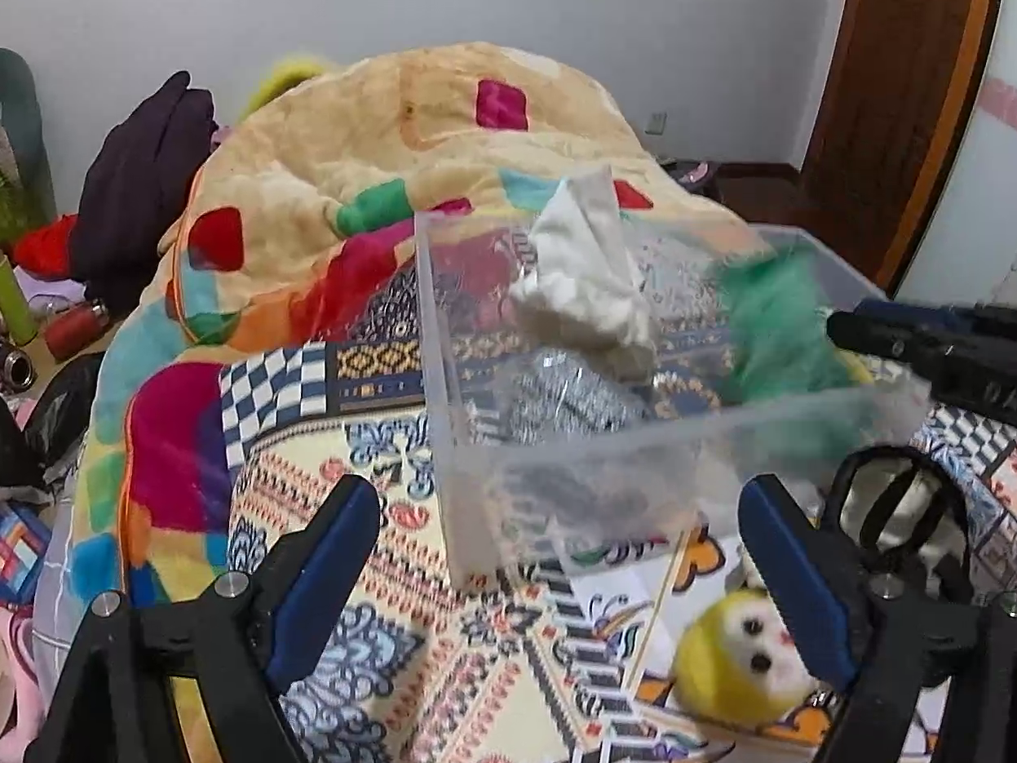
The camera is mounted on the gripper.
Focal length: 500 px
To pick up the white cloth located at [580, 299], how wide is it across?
7 cm

